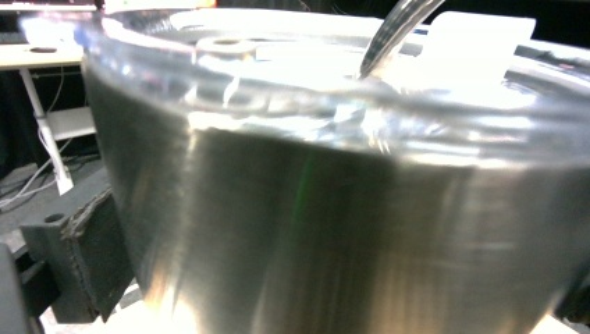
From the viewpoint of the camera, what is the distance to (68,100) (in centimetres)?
162.6

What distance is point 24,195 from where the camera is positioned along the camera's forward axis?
1594mm

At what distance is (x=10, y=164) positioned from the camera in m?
1.647

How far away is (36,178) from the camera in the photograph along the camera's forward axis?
1703 mm

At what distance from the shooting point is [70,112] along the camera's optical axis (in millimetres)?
1517

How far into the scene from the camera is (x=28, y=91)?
135.1cm

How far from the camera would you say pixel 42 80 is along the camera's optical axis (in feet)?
4.930

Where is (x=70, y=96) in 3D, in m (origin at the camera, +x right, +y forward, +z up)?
(-1.218, 1.621, 0.382)

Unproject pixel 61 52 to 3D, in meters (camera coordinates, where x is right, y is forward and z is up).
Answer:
(-0.888, 1.140, 0.438)

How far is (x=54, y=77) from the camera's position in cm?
153.7

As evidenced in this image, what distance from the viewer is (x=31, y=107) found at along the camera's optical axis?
1550 millimetres
